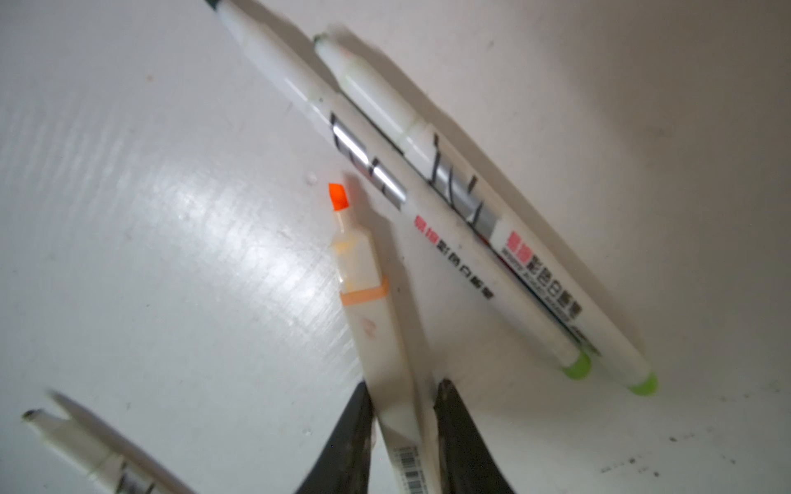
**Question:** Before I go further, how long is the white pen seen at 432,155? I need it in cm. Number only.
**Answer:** 14.1

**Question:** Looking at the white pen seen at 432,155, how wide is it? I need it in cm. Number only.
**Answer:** 1.0

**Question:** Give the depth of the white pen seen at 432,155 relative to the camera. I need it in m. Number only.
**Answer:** 0.069

